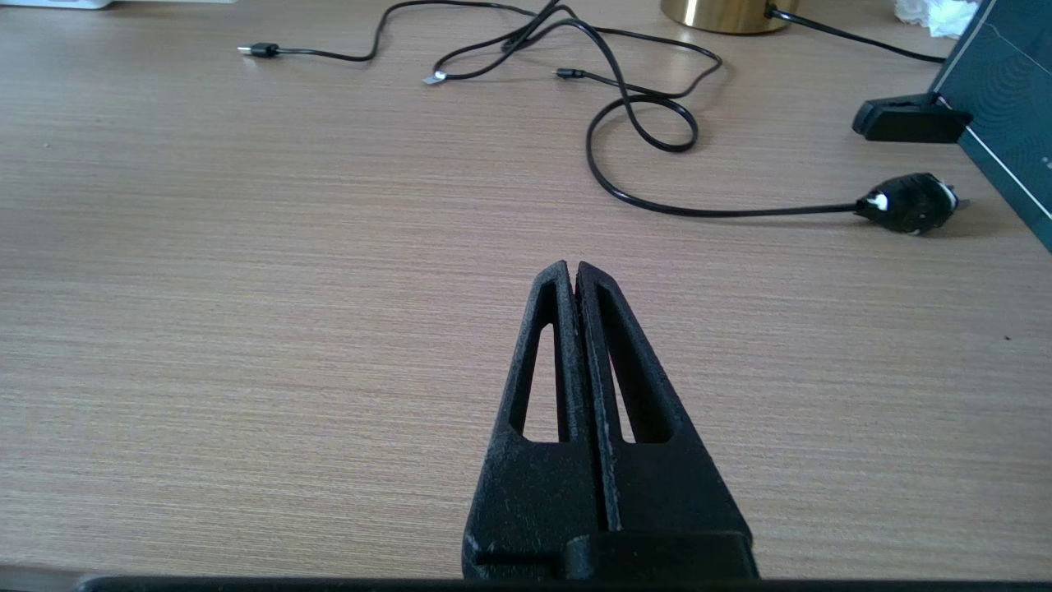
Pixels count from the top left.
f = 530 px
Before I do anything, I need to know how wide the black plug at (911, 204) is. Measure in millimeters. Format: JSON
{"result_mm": 32}
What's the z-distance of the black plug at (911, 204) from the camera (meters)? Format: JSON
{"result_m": 0.278}
